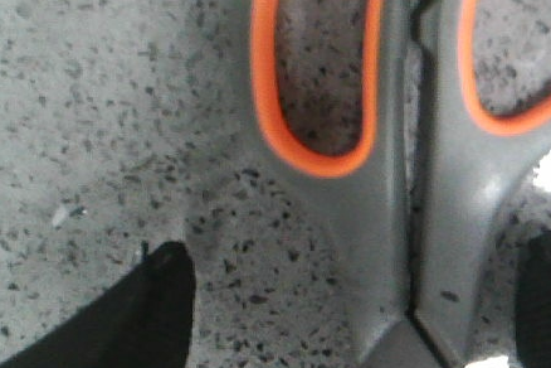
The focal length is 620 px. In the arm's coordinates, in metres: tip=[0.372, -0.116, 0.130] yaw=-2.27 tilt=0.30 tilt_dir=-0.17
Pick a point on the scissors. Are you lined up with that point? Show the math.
Scissors: pixel (411, 329)
Spot straight below the gripper: (364, 274)
Gap right in the image ≈ 0.010 m
Gap up in the image ≈ -0.010 m
Image right, in the arm's axes = (cos(yaw), sin(yaw)) = (cos(-2.27), sin(-2.27)) = (-0.644, -0.765)
Image up, in the arm's axes = (-sin(yaw), cos(yaw)) = (0.765, -0.644)
Move = gap right * image right + gap up * image up = 0.010 * (-0.644, -0.765) + (-0.010) * (0.765, -0.644) = (-0.014, -0.001) m
Goal = tip + move = (0.372, -0.116) + (-0.014, -0.001) = (0.358, -0.117) m
Length of the move = sqrt((-0.014)^2 + (-0.001)^2) = 0.014 m
Lined up (within 0.02 m)? 0.014 < 0.02, so yes
